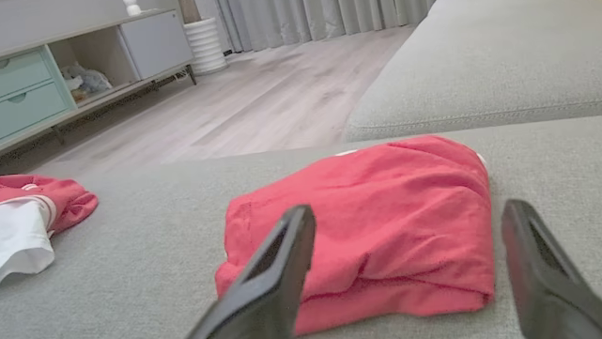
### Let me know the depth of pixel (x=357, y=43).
342.0 centimeters

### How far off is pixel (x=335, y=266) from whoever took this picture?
23.9 centimeters

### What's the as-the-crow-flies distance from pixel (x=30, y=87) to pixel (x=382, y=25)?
253.4 centimeters

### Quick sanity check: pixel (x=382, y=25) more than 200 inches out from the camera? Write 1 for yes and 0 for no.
0

